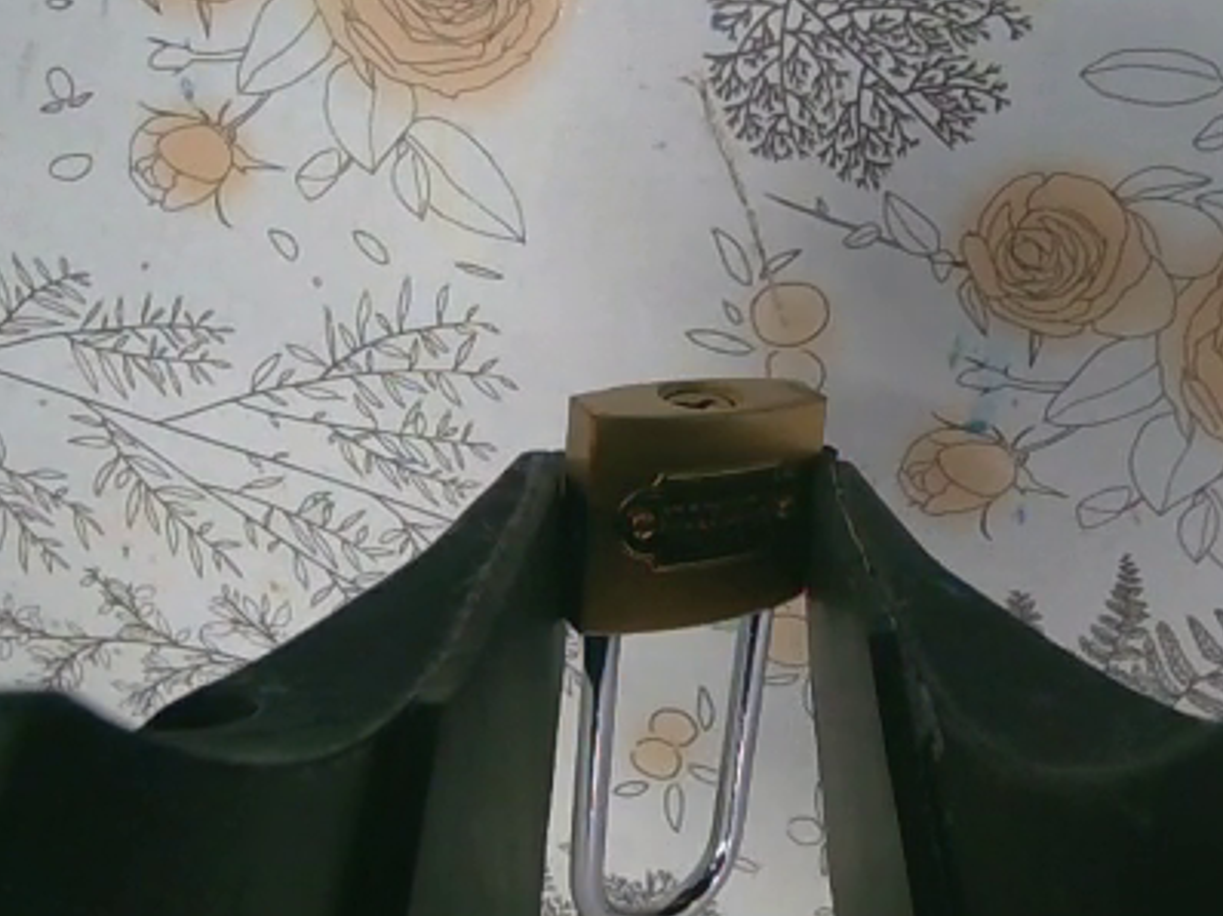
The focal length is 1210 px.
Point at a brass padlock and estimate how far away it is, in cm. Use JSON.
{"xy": [696, 468], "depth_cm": 13.0}
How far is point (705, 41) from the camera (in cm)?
18.6
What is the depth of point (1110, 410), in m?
0.195
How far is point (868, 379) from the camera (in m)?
0.199
